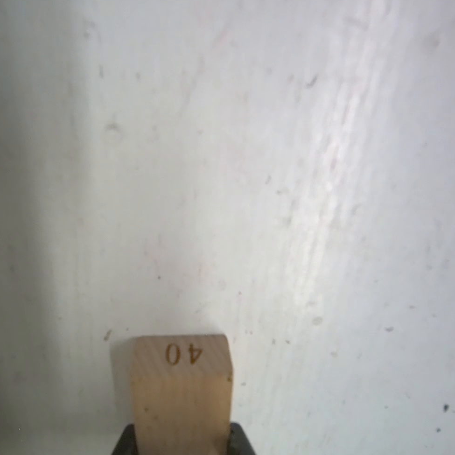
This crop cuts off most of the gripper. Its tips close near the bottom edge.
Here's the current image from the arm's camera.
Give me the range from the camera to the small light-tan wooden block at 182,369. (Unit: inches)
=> 3 in
